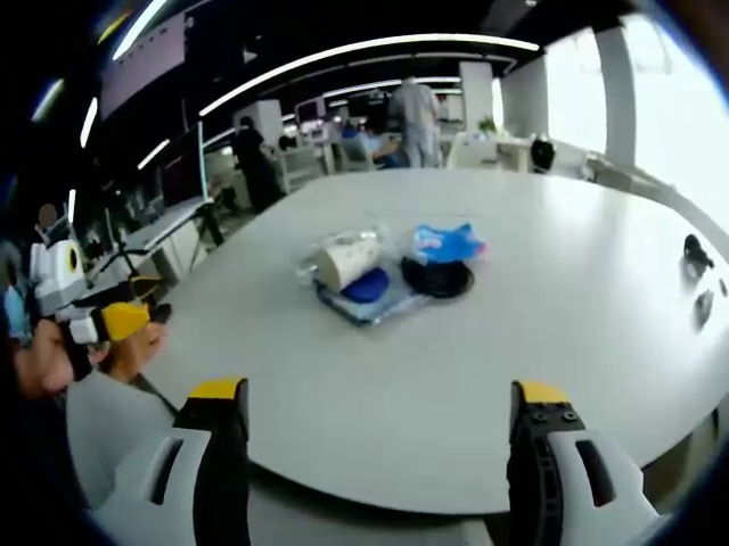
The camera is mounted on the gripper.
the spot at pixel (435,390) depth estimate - 21.5 centimeters
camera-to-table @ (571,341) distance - 21.9 centimeters
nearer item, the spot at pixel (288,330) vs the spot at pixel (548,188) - the spot at pixel (288,330)
